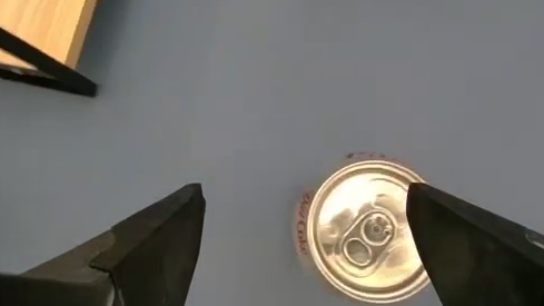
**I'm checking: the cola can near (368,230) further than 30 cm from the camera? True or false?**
false

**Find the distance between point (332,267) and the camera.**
It's about 0.142 m away.

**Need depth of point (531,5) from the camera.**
Maybe 0.295 m.

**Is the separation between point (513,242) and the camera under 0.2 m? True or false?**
true

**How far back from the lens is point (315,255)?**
I'd estimate 0.145 m.

